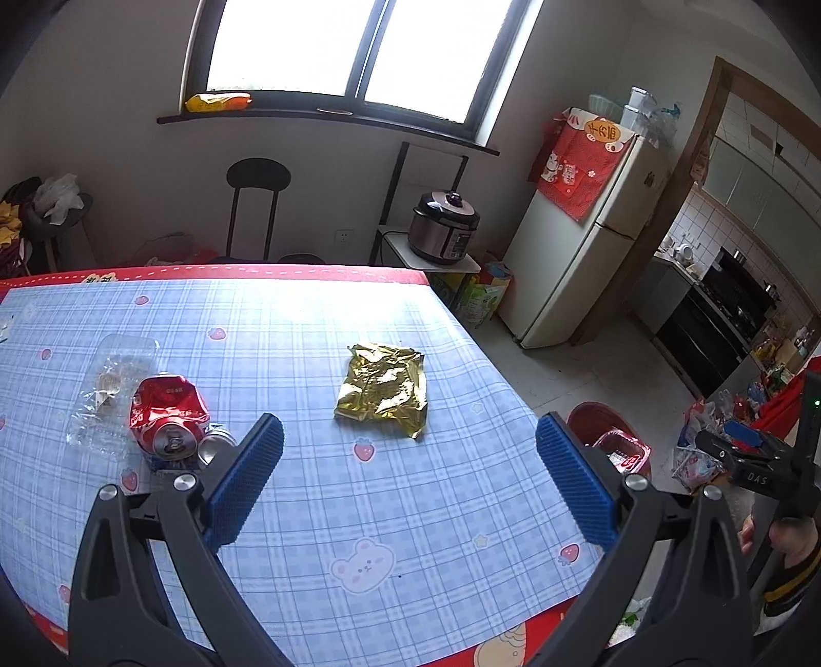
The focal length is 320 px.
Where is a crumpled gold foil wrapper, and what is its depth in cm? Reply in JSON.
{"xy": [382, 388], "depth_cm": 40.2}
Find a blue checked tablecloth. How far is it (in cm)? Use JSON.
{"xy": [308, 513], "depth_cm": 27.8}
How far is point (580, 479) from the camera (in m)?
0.08
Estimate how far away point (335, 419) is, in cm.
37.2
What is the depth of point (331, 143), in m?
1.09
